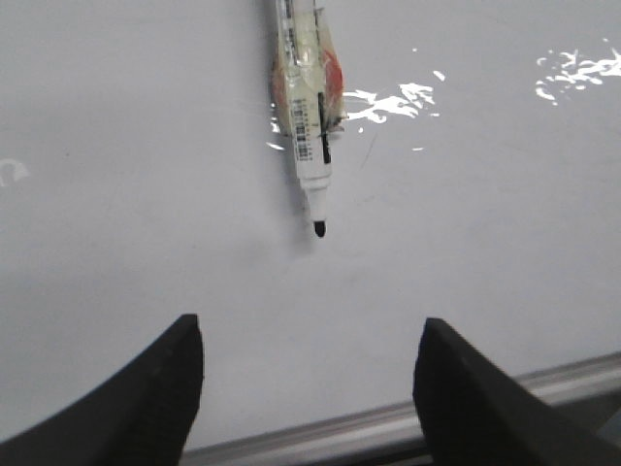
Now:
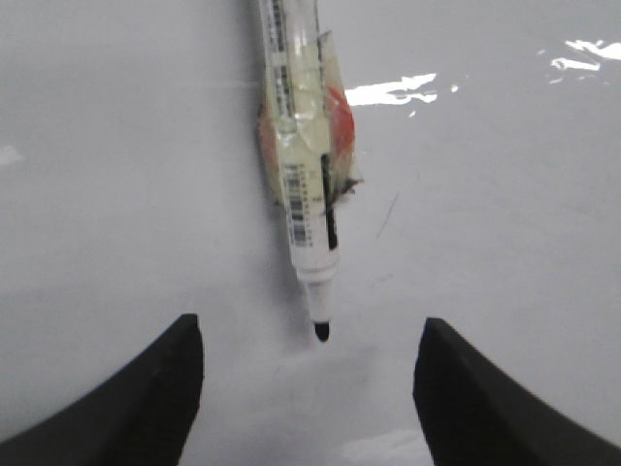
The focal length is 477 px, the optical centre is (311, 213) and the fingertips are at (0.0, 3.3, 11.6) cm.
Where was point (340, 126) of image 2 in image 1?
[331, 77]
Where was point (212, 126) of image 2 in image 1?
[239, 80]
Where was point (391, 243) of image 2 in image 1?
[372, 171]
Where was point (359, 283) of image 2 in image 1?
[348, 202]
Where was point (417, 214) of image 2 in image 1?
[391, 149]
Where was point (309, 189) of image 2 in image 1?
[309, 117]
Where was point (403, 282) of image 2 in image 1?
[383, 202]
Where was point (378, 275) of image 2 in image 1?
[363, 196]
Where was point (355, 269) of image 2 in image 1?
[344, 190]
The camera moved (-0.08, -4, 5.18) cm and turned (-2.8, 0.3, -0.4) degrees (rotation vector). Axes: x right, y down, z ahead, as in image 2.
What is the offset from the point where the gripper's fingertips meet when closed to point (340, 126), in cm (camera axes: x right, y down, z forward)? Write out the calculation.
Match in image 1: (331, 77)
Lens distortion: small
Corrected for the turn = (331, 77) rotated by (2.8, -0.3, 0.4) degrees = (330, 52)
Disparity in y = 52 - 126 = -74 px
Pixels from centre = 52 - 213 = -161 px
Depth = (focal length * move down - pixels from centre * move ahead) / disparity = (477 * (-4) - (-161) * 5.18) / (-74) = (-1908 - (-833.98)) / (-74) = -1074.02 / (-74) = 14.5 cm
Right of the camera = (x - centre x) * depth / focal length = (340 - 311) * 14.5 / 477 = 0.9 cm
Down from the camera = (y - centre y) * depth / focal length = (126 - 213) * 14.5 / 477 = -2.6 cm
Offset = (right, down, depth) - fingertips = (0.9, -2.6, 14.5) - (0.0, 3.3, 11.6) = (0.9, -5.9, 2.9) cm
Between the fingers? no
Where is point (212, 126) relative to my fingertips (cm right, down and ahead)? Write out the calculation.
Match in image 1: (239, 80)
Lens distortion: small
Corrected for the turn = (239, 80) rotated by (2.8, -0.3, 0.4) degrees = (236, 54)
Disparity in y = 54 - 126 = -72 px
Pixels from centre = 54 - 213 = -159 px
Depth = (focal length * move down - pixels from centre * move ahead) / disparity = (477 * (-4) - (-159) * 5.18) / (-72) = (-1908 - (-823.62)) / (-72) = -1084.38 / (-72) = 15.1 cm
Right of the camera = (x - centre x) * depth / focal length = (212 - 311) * 15.1 / 477 = -3.1 cm
Down from the camera = (y - centre y) * depth / focal length = (126 - 213) * 15.1 / 477 = -2.8 cm
Offset = (right, down, depth) - fingertips = (-3.1, -2.8, 15.1) - (0.0, 3.3, 11.6) = (-3.1, -6.1, 3.5) cm
Between the fingers? no
